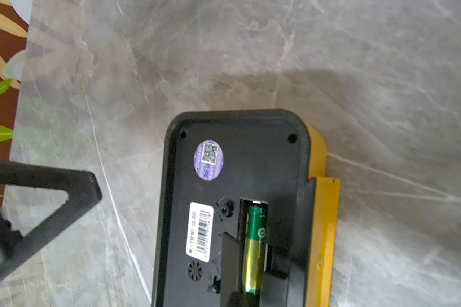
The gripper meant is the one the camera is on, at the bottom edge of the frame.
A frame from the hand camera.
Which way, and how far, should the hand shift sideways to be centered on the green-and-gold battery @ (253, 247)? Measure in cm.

right 0.7

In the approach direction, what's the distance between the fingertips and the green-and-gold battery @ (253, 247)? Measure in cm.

3.4

